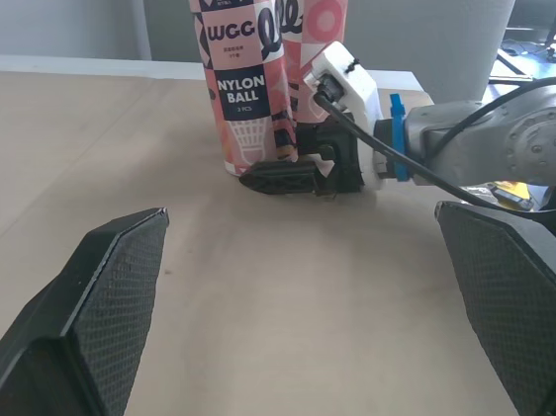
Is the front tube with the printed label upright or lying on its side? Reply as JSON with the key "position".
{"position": "upright"}
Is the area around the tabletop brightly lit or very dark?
Brightly lit
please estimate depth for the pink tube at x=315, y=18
approx. 0.390 m
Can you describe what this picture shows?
Seen between two dark gripper fingers, another robot arm with a black gripper reaches towards pink printed tubes on a light brown tabletop.
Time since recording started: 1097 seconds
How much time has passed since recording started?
1097 seconds
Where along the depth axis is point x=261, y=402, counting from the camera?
approx. 0.192 m
